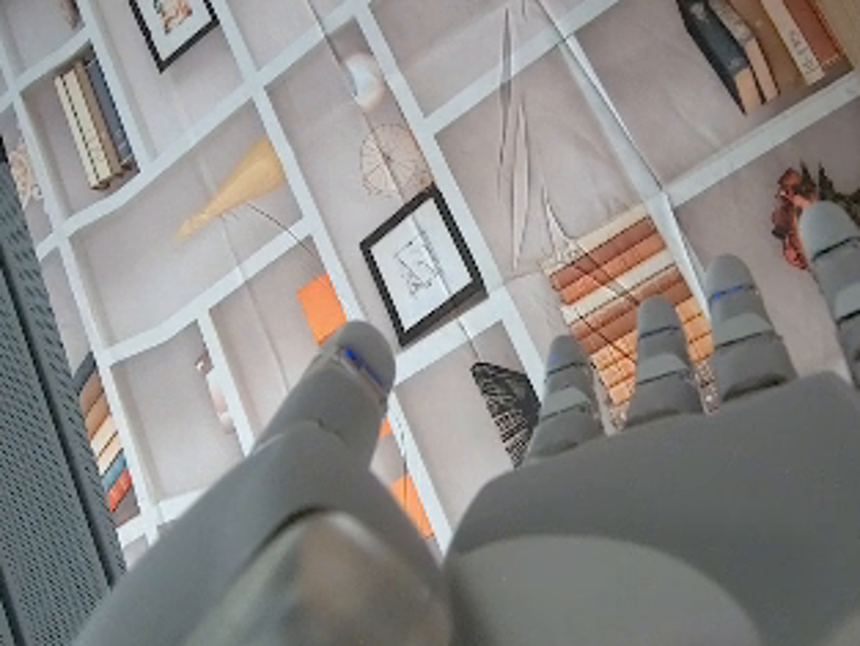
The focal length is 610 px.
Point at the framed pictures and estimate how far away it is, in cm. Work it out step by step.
Location: (424, 268)
Edge pixels: (394, 216), (446, 319)
Apparent size = √((446 - 394)² + (319 - 216)²) = 115 px
True size ≈ 10.4 cm
Depth = focal length × true size / apparent size = 610 × 10.4 / 115 = 55.2 cm
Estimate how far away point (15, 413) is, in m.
1.278
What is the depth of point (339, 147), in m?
0.608
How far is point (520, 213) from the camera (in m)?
0.546
